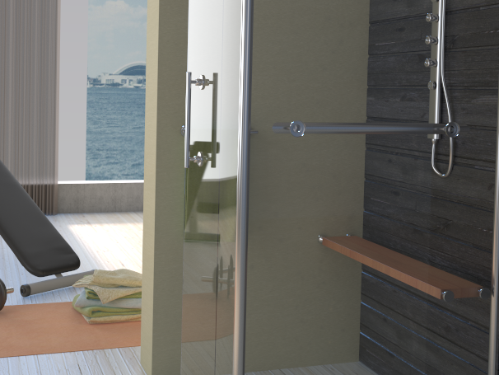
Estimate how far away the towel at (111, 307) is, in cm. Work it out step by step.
Opposite edges: (72, 302), (141, 312)
Real span ~ 34.3 cm
Apparent span = sqrt((141 - 72)**2 + (312 - 302)**2) = 70 px
Focal length ~ 730 px
Depth = focal length * real span / apparent span = 730 * 34.3 / 70 = 357.7 cm
